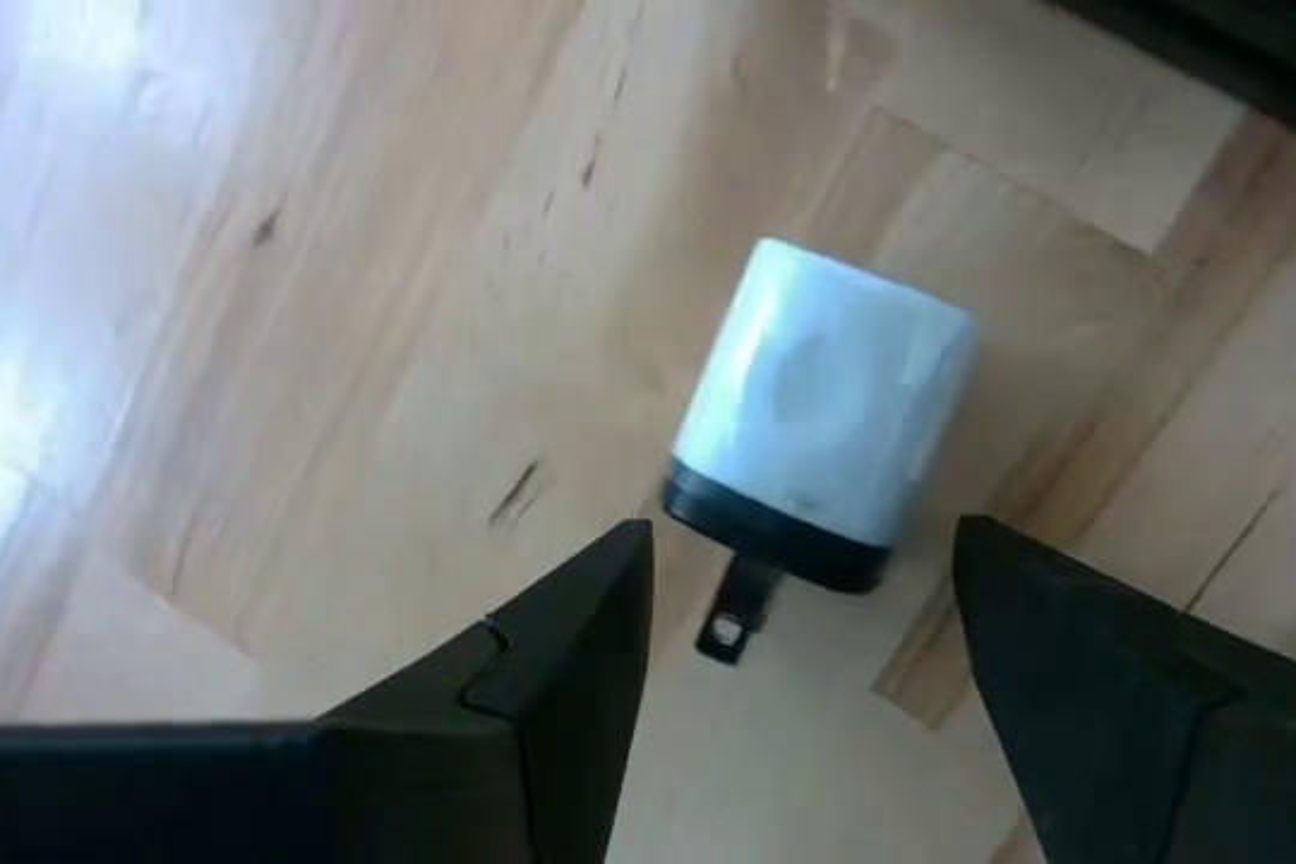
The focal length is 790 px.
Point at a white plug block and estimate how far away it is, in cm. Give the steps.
Pixel: (819, 445)
Opposite edges: (686, 419), (907, 513)
Size in pixels = √((907 − 686)² + (513 − 419)²) = 240 px
Physical size ≈ 2.8 cm
Depth = focal length × physical size / size in pixels = 790 × 2.8 / 240 = 9.2 cm
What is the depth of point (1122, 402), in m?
0.108
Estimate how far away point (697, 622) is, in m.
0.121
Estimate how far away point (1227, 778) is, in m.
0.056
